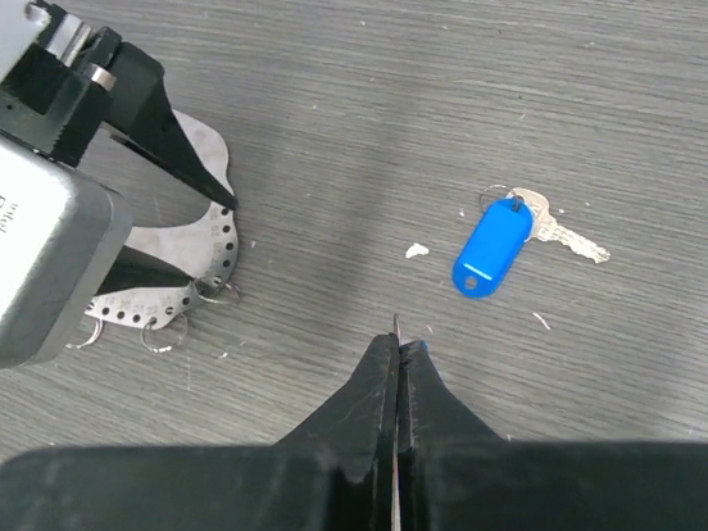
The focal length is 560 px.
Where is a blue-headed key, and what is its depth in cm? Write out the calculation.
Position in the image: (498, 237)
Endpoints: (464, 294), (521, 199)
Size in pixels = sqrt((521 - 464)**2 + (294 - 199)**2) = 111 px
True size ~ 4.9 cm
Distance from the camera = focal length * true size / size in pixels = 560 * 4.9 / 111 = 24.7 cm
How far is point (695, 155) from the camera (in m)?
0.244
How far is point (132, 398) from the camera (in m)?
0.270
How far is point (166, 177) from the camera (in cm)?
29.6
